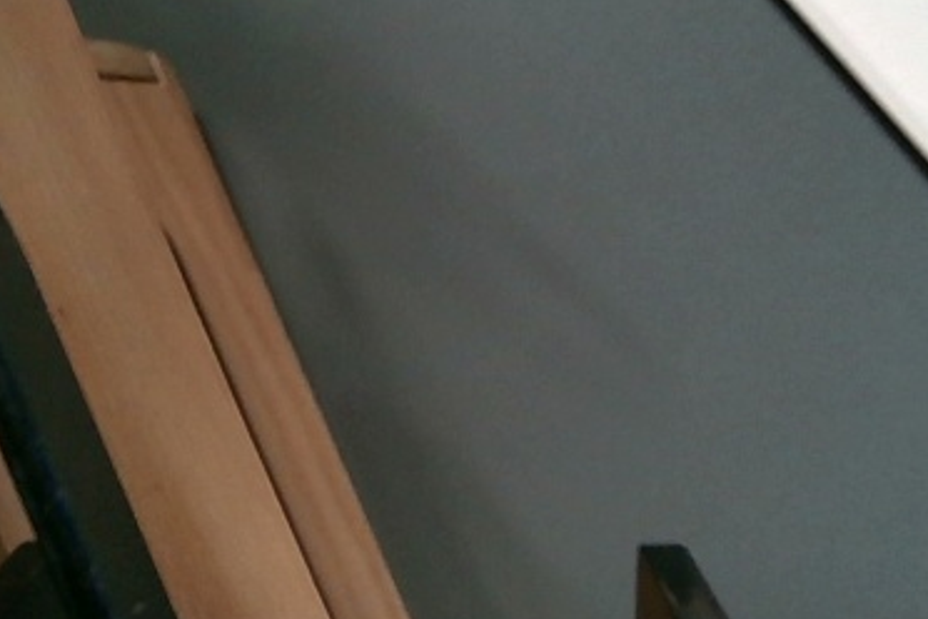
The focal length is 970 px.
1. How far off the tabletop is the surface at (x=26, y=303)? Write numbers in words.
twenty-six centimetres
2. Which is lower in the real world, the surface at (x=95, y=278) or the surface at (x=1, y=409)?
the surface at (x=95, y=278)
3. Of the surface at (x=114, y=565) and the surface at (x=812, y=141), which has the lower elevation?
the surface at (x=812, y=141)
